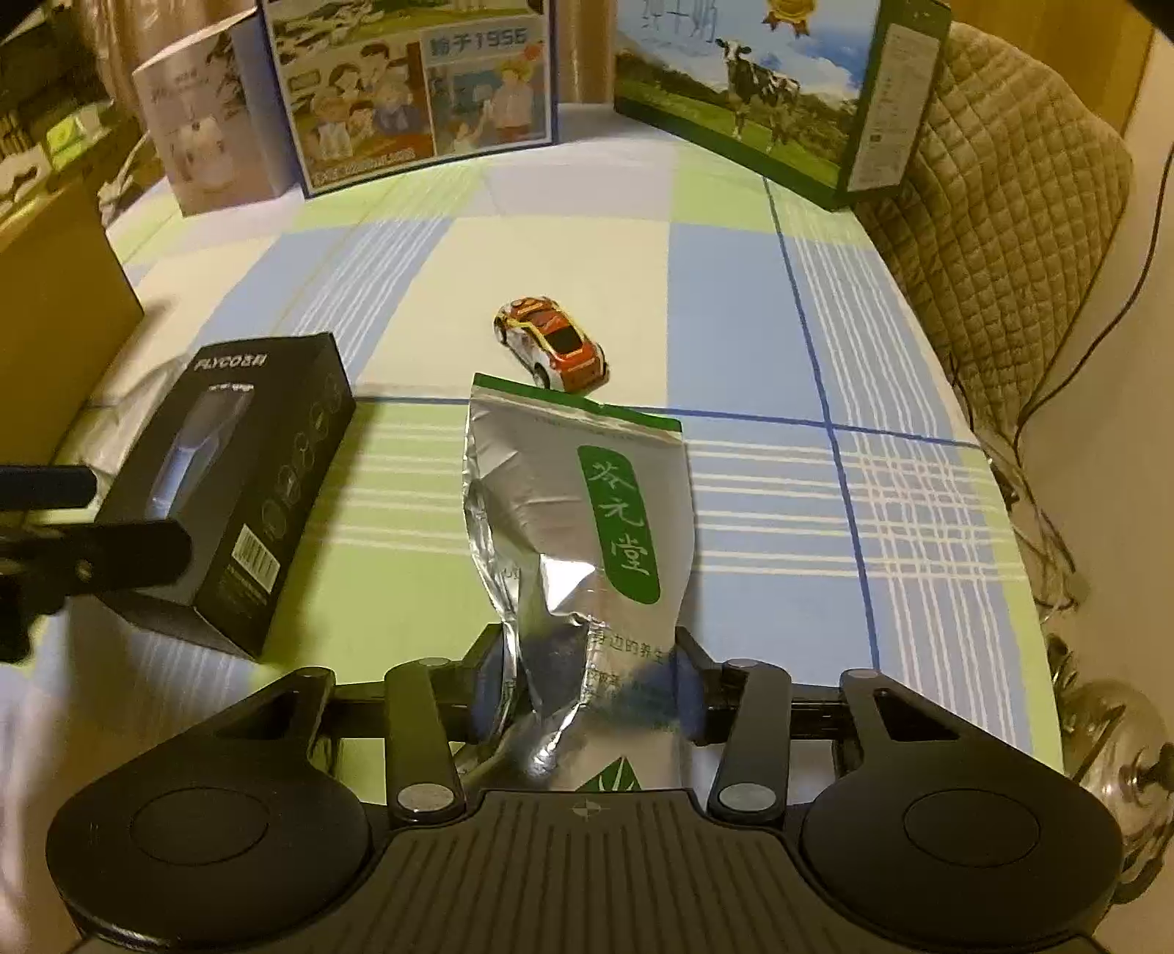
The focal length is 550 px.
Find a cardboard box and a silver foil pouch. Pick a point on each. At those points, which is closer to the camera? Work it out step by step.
Cardboard box: at (813, 94), depth: about 28.9 cm
Silver foil pouch: at (577, 488), depth: about 14.4 cm
Depths: 14.4 < 28.9
Closer to the camera: silver foil pouch
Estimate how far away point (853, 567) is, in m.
0.19
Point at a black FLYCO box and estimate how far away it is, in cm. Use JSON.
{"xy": [234, 455], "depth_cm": 16.8}
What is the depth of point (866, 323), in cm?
27.4
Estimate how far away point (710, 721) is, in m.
0.09
